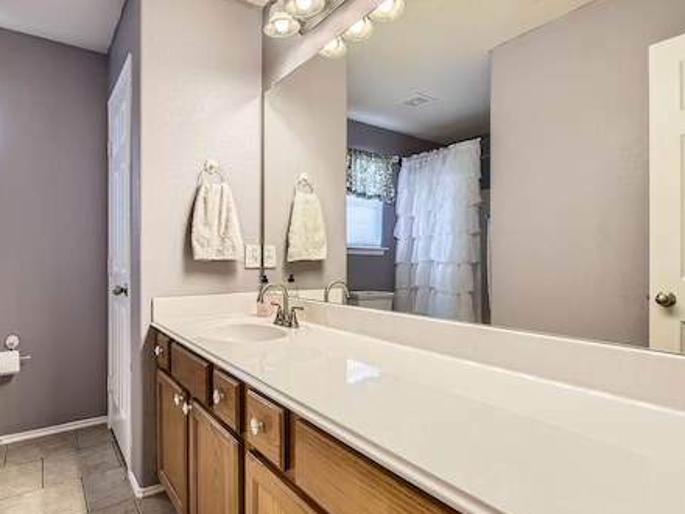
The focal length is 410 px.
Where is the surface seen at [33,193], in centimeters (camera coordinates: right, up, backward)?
(-180, 37, -230)

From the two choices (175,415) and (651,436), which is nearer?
(651,436)

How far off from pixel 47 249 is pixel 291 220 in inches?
61.8

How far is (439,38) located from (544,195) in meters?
0.61

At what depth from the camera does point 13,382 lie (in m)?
2.25

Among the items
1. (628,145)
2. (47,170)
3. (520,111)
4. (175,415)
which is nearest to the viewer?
(628,145)

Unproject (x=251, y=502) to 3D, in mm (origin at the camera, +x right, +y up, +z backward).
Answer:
(-220, -584, -974)

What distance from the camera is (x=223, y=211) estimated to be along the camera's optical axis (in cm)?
188

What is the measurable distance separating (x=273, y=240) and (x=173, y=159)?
23.2 inches

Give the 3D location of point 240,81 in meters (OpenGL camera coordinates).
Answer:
(-0.51, 0.86, -2.01)

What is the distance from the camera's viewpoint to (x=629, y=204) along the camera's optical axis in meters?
0.86

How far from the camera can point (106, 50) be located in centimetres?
250

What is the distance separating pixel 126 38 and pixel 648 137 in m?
2.21

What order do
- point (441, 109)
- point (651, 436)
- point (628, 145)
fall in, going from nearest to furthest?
1. point (651, 436)
2. point (628, 145)
3. point (441, 109)

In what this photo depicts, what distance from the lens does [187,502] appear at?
1.42 metres

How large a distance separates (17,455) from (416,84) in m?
2.64

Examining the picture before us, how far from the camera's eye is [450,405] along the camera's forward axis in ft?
2.55

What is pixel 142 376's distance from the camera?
1.79 meters

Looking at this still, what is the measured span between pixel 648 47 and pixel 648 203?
0.99ft

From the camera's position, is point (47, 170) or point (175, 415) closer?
point (175, 415)

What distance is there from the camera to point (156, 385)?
1.79 metres

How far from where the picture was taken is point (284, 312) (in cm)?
171

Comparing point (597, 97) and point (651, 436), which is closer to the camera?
point (651, 436)
